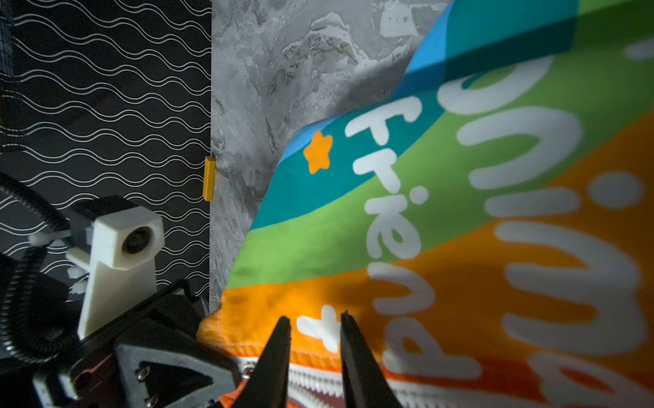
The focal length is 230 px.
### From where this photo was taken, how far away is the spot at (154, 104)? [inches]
19.8

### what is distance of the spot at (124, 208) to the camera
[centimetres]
15.6

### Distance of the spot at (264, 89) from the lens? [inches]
12.1

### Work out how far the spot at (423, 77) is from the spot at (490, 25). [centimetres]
2.7

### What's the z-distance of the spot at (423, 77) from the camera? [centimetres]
10.7

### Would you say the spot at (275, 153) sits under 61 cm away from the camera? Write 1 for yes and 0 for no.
1

